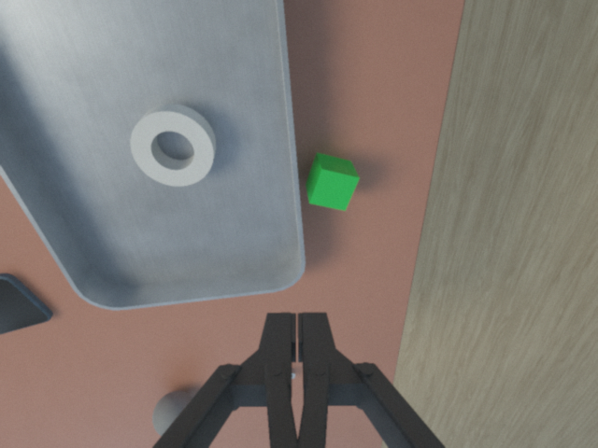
Query: Which is closest to the camera between the tray seen at (92,174) and the ball seen at (169,410)? Reply in plain English.
Result: Out of the tray seen at (92,174) and the ball seen at (169,410), closest to the camera is the tray.
Query: So is the cube seen at (331,182) further from the camera than 0.46 m, would you say?
Result: no
Query: Quick one: depth of point (47,199)? Reply in plain English.
Result: From the lens, point (47,199) is about 0.298 m away.
Query: So how far is point (575,165) from the cube seen at (331,182)? Reply in plain English.
Result: Going straight from point (575,165) to the cube seen at (331,182) covers 1.304 m.
Query: Quick one: point (75,146) or point (575,165), which is farther out from the camera? Reply in plain English.
Result: Ranking point (575,165) and point (75,146) by depth, the farther comes out as point (575,165).
Query: What depth would a depth sensor at the camera report for point (307,98)? Reply in plain English.
Result: Point (307,98) is at a depth of 0.277 m.
